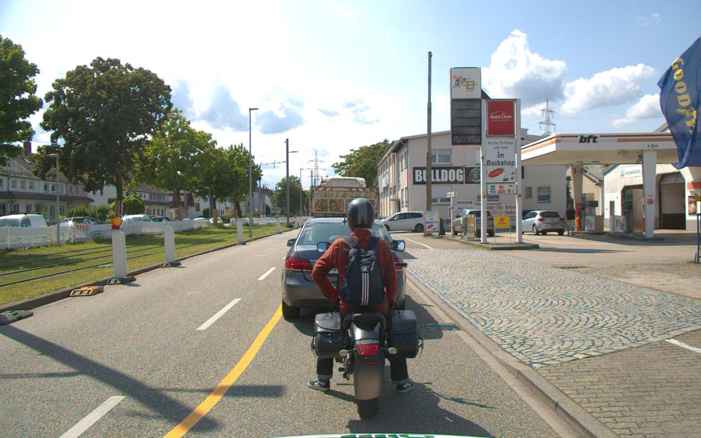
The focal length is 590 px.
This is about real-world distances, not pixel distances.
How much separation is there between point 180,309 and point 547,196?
181 feet

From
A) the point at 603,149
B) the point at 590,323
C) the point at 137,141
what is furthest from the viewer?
the point at 137,141

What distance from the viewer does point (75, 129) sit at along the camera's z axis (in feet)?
125

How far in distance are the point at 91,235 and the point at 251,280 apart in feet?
83.3

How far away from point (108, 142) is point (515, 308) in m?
35.1

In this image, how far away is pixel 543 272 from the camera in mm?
14170

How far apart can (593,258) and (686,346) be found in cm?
1266

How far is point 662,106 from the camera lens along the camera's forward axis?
56.3ft

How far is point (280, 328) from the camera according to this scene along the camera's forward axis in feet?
26.3

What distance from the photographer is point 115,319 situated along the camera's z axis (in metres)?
9.18

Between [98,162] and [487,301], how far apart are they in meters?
34.6

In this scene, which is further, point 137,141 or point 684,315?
point 137,141

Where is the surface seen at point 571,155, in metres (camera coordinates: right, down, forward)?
(11.76, -3.13, 32.20)

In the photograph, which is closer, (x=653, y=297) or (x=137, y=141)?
(x=653, y=297)

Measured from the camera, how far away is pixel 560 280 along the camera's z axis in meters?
12.6

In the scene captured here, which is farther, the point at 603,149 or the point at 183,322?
the point at 603,149

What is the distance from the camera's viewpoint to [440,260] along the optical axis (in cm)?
1839

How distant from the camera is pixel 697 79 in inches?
652

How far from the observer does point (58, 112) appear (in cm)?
3866

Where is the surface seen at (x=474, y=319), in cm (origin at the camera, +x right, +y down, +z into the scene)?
(173, 144, 861)

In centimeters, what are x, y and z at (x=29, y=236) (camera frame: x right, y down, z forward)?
(-1568, 97, 2824)

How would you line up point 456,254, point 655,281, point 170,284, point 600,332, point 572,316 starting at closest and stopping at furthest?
point 600,332, point 572,316, point 655,281, point 170,284, point 456,254

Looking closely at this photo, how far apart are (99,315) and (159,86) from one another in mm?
36645
